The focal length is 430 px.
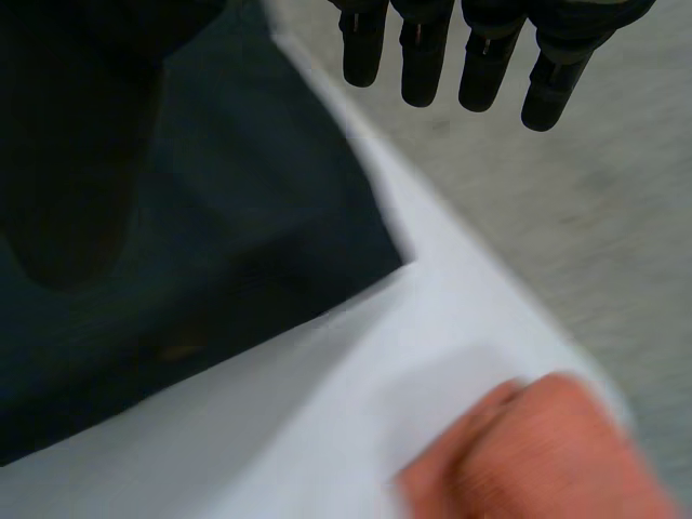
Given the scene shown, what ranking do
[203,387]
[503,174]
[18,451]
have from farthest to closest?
[503,174] → [203,387] → [18,451]

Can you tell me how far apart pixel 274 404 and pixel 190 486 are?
59mm

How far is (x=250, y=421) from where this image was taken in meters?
0.22

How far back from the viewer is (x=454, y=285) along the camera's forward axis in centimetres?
45.9

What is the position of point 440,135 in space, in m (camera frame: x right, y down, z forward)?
(0.135, -0.164, 0.582)

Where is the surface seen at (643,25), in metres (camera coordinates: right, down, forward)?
(0.317, -0.242, 0.444)

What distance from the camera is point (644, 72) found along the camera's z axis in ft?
1.50

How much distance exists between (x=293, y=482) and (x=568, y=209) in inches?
18.78

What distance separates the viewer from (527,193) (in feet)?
1.81

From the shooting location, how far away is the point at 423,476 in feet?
0.83

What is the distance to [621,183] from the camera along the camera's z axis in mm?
498

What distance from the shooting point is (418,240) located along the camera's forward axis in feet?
1.55

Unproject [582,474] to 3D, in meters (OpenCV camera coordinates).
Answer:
(0.151, 0.137, 0.266)

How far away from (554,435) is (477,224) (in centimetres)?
36.1

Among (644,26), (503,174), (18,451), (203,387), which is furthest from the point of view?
(503,174)

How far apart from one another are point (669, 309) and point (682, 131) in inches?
8.28

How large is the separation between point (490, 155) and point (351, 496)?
46.2 centimetres

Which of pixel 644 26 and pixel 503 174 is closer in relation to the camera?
pixel 644 26

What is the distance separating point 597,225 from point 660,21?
22.3cm

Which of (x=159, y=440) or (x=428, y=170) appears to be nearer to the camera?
(x=159, y=440)

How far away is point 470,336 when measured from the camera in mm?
409

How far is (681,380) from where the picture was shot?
0.53 m

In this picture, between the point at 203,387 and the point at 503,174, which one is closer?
the point at 203,387
